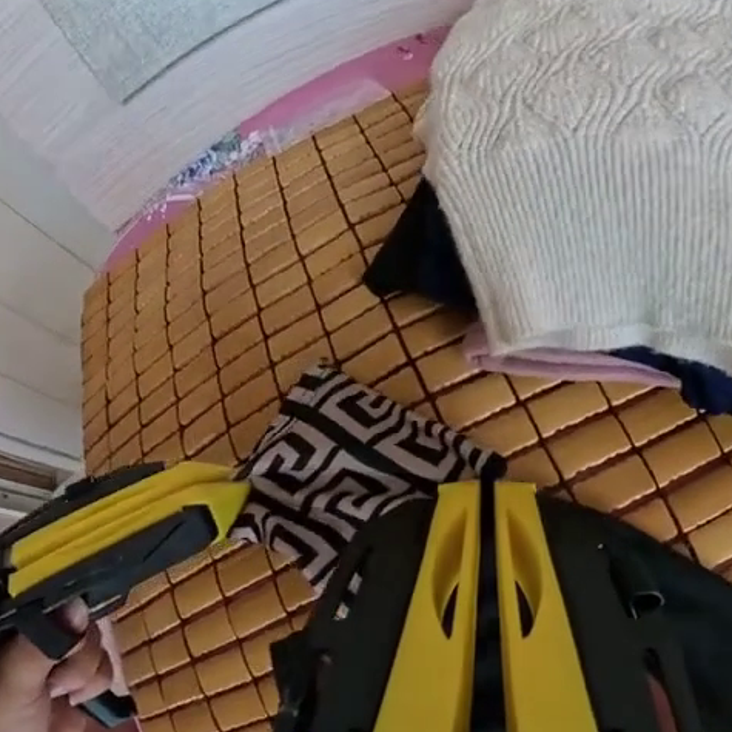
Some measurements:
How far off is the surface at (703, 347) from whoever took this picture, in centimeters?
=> Approx. 13.3 cm.
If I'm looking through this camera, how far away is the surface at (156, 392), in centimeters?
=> Approx. 35.8 cm.
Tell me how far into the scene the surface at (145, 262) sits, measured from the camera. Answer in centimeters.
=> Approx. 45.8 cm.
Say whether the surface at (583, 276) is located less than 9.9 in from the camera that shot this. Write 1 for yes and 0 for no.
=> 1
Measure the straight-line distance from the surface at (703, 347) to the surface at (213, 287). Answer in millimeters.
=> Approx. 363 mm.
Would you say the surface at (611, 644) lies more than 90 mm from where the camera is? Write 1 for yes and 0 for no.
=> 0
